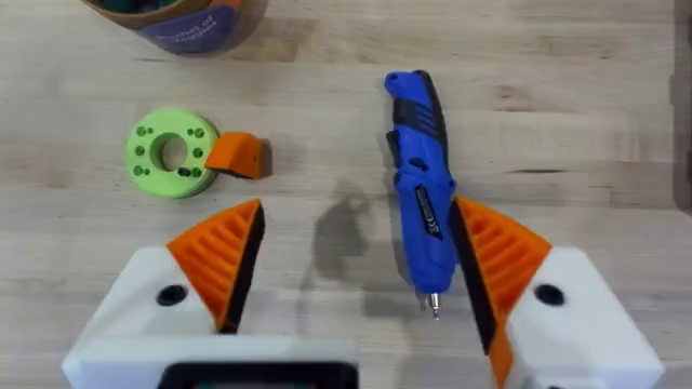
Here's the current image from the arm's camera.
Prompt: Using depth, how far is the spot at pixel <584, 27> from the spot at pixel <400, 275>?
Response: 306 millimetres

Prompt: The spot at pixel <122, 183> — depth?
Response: 402 millimetres

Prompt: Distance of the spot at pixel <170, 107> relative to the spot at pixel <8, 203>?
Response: 194 millimetres

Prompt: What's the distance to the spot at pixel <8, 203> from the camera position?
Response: 405 millimetres

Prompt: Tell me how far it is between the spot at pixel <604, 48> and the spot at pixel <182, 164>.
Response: 437 millimetres

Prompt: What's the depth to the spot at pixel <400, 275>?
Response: 383 millimetres

